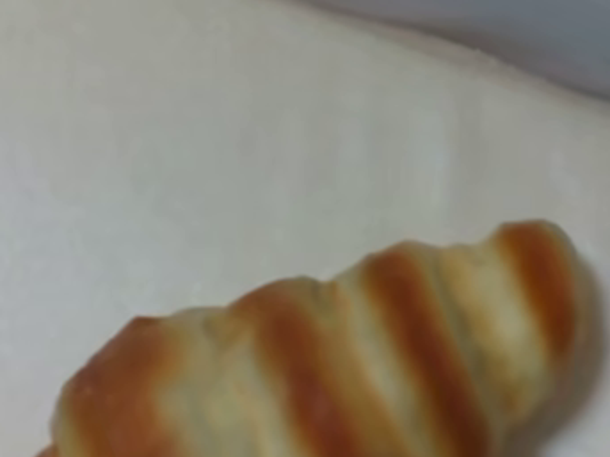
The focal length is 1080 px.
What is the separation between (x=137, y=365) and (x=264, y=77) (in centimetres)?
8.8

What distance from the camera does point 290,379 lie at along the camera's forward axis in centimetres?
19.3

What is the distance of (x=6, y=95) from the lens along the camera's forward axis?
0.873ft

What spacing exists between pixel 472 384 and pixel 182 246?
81 mm

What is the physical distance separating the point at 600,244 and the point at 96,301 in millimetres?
114

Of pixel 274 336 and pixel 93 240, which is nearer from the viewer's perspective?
pixel 274 336

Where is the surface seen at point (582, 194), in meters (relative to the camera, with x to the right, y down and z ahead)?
(0.062, -0.008, 0.243)

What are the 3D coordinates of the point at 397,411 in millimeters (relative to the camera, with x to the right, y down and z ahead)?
(16, 33, 192)

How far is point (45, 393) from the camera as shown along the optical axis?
243mm

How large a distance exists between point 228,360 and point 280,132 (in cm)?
7.5

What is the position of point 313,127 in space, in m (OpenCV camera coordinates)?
(0.002, -0.024, 0.255)

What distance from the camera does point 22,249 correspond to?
25.4 cm

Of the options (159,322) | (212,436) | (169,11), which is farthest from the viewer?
(169,11)

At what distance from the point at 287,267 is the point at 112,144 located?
0.052 meters

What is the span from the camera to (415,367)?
19.6 cm

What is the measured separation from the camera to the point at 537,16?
0.249 m

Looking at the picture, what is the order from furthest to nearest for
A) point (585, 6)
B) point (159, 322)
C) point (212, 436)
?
point (585, 6) → point (159, 322) → point (212, 436)

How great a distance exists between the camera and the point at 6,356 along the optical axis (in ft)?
0.807

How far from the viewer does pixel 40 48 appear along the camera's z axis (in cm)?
26.9

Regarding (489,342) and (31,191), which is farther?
(31,191)

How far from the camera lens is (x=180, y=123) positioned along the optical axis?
25.9 centimetres

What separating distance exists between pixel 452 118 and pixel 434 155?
0.40 inches

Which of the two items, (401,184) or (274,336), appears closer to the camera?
(274,336)
